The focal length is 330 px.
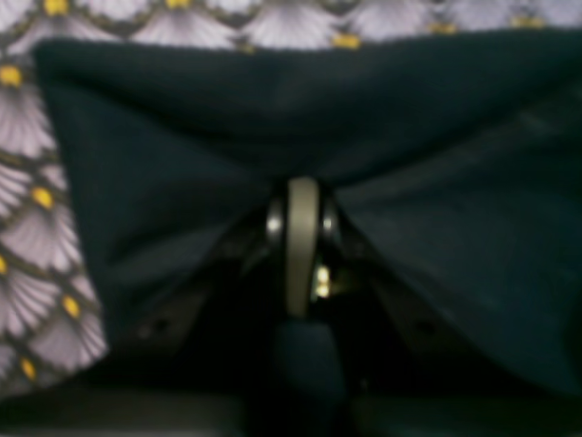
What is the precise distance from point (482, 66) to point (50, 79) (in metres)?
0.142

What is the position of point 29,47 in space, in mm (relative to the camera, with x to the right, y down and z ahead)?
(-86, -56, 108)

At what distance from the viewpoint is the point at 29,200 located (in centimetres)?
11.4

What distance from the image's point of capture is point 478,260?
4.46 inches

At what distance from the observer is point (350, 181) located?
0.114 metres

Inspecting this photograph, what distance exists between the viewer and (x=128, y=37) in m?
0.110

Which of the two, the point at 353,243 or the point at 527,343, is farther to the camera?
the point at 527,343

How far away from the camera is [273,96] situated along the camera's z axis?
0.105 m

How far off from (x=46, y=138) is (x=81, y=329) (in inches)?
2.72

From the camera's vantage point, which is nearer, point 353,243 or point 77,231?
point 353,243

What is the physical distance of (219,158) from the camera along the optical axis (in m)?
0.111

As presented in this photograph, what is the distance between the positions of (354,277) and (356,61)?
71 mm

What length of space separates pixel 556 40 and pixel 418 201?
68 millimetres

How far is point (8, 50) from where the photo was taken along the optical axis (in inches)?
4.23

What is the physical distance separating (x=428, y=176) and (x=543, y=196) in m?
0.041

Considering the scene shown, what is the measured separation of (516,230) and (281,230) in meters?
0.083

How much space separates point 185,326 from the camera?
62 millimetres

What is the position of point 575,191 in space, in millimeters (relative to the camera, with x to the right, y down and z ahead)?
(100, -9, 113)

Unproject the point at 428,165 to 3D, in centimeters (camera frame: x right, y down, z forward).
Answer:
(4.7, -1.8, 11.3)

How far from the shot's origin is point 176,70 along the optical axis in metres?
0.106
